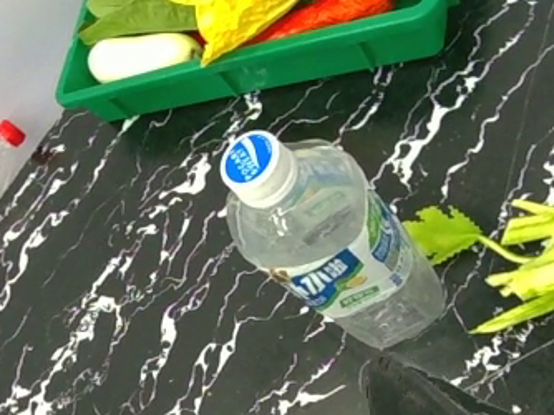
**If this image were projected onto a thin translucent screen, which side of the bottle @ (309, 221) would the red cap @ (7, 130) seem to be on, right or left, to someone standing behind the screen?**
right

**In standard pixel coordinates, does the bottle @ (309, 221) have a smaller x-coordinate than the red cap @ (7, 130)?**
no

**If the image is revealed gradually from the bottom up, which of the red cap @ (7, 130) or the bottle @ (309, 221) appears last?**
the red cap

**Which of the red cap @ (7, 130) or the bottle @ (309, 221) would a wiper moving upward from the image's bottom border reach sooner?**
the bottle

